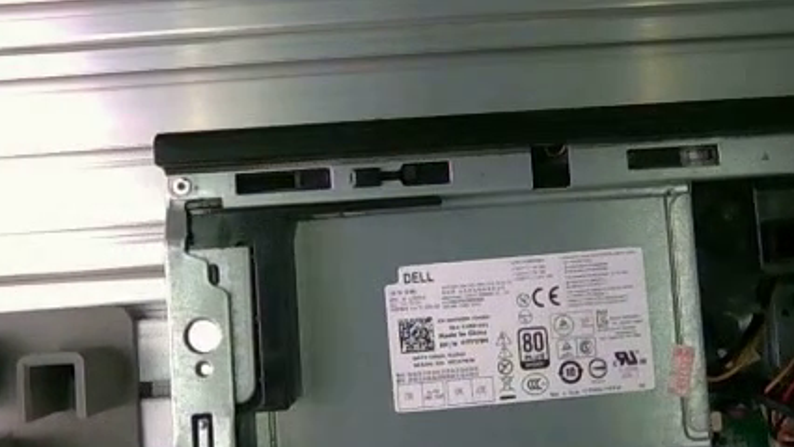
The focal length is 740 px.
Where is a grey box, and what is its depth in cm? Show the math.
Position in the image: (343, 429)
Edge pixels: (303, 347), (699, 313)
Size in pixels = sqrt((699 - 303)^2 + (347 - 313)^2) = 397 px
Actual size: about 11.7 cm
Distance from the camera = focal length * actual size / size in pixels = 740 * 11.7 / 397 = 21.8 cm
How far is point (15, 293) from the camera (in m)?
0.371
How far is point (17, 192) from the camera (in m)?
0.373
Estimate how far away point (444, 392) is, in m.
0.216
